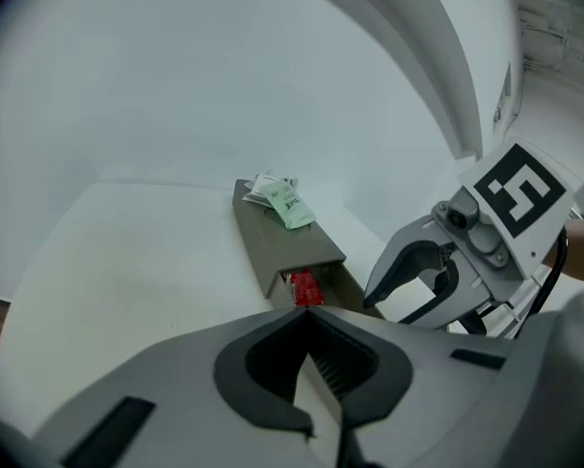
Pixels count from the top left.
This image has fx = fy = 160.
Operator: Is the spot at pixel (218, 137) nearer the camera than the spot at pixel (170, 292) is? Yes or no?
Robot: No
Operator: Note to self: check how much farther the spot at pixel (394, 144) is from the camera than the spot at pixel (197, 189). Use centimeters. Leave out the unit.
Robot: 17.0
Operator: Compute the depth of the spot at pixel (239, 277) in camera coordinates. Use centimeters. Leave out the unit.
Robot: 23.0
